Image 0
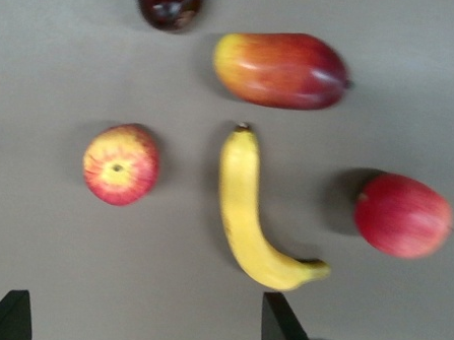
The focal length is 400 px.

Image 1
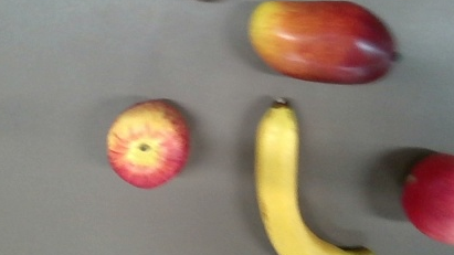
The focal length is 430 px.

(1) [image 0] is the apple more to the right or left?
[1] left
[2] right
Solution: 1
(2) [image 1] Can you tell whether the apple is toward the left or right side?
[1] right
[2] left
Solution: 2
